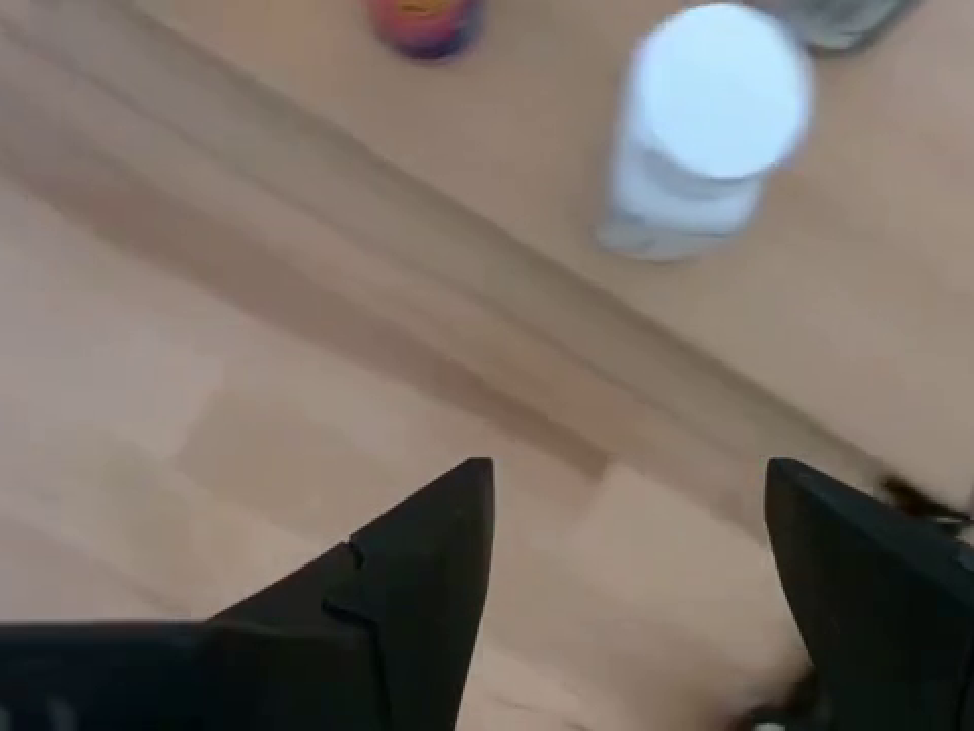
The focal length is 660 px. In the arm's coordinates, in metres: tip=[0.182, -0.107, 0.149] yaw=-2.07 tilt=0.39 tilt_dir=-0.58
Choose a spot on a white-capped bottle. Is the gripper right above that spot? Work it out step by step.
White-capped bottle: pixel (713, 122)
Spot straight below the gripper: (587, 426)
Gap right in the picture ~ 0.022 m
Gap up in the picture ~ 0.073 m
Picture right, in the arm's axes = (cos(yaw), sin(yaw)) = (cos(-2.07), sin(-2.07)) = (-0.479, -0.878)
Picture up, in the arm's axes = (-sin(yaw), cos(yaw)) = (0.878, -0.479)
Move = gap right * picture right + gap up * picture up = 0.022 * (-0.479, -0.878) + 0.073 * (0.878, -0.479) = (0.054, -0.054) m
Goal = tip + move = (0.182, -0.107) + (0.054, -0.054) = (0.236, -0.161) m
Length of the move = sqrt(0.054**2 + (-0.054)**2) = 0.076 m
Lined up (within 0.02 m)? 0.076 >= 0.02, so no
